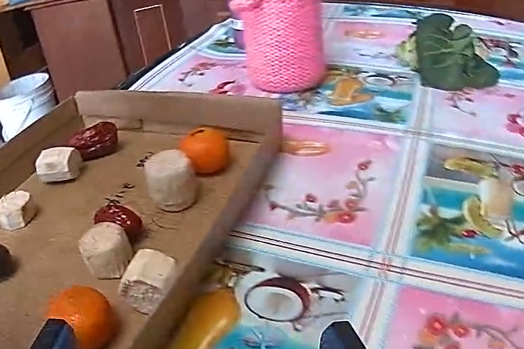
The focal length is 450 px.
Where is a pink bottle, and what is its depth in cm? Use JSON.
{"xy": [280, 10], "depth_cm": 36.7}
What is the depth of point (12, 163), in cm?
35.6
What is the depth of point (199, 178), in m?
0.319
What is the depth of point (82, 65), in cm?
166.7
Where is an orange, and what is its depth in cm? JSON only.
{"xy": [85, 317], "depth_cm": 20.4}
